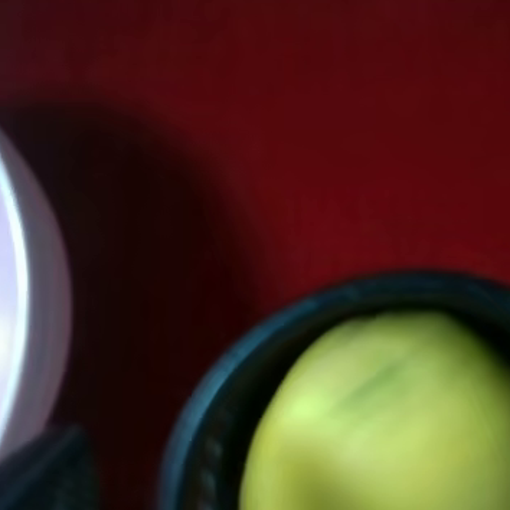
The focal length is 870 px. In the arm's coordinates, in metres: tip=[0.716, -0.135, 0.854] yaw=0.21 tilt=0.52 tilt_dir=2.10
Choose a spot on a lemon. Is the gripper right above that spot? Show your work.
Lemon: at (399, 474)
Where the gripper would land: (430, 457)
Gap right in the image ~ -0.005 m
Gap up in the image ~ -0.003 m
Image right, in the arm's axes = (cos(yaw), sin(yaw)) = (cos(0.21), sin(0.21)) = (0.978, 0.208)
Image up, in the arm's axes = (-sin(yaw), cos(yaw)) = (-0.208, 0.978)
Move = gap right * image right + gap up * image up = -0.005 * (0.978, 0.208) + (-0.003) * (-0.208, 0.978) = (-0.004, -0.004) m
Goal = tip + move = (0.716, -0.135) + (-0.004, -0.004) = (0.712, -0.139) m
Length of the move = sqrt((-0.004)**2 + (-0.004)**2) = 0.006 m
Lined up (within 0.02 m)? 0.006 < 0.02, so yes
